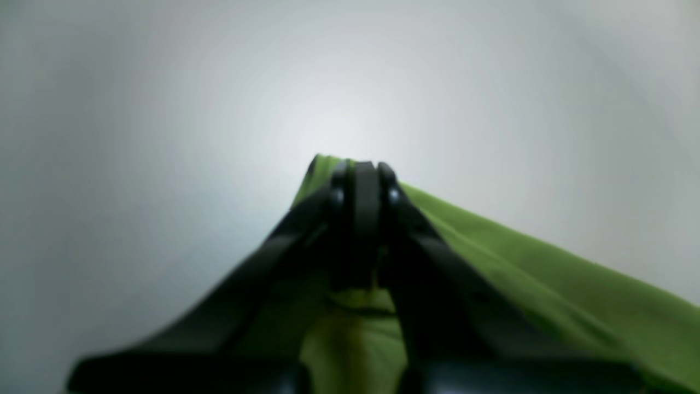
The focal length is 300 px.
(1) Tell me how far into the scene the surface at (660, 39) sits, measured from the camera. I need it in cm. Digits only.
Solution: 24.4
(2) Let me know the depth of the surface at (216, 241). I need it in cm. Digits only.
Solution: 13.8
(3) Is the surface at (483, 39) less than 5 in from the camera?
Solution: No.
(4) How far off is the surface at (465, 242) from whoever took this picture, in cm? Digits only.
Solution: 16.2
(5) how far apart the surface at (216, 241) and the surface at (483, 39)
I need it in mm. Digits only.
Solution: 213
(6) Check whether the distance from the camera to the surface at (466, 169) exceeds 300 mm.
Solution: No.
